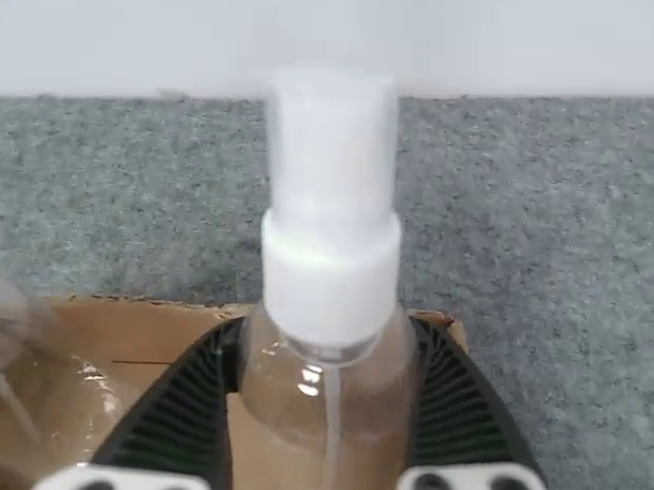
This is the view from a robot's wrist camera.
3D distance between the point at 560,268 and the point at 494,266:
31 millimeters
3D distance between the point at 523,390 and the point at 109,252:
192 millimeters
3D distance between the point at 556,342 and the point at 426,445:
143 millimeters
